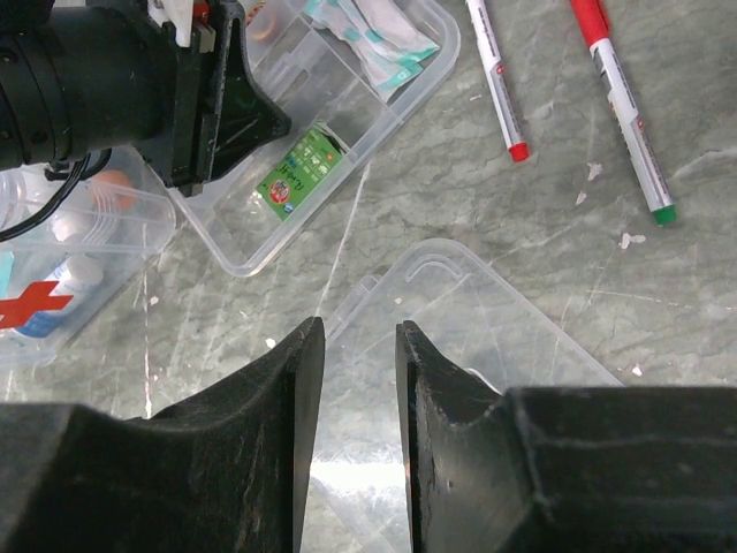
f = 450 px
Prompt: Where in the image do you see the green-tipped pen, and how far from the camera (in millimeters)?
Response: column 628, row 110, 226 mm

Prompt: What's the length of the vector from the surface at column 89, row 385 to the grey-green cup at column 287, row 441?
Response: Not in this picture

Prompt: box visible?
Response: Yes

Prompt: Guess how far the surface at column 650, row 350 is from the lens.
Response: 229 mm

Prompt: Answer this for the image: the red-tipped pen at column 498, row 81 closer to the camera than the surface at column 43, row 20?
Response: No

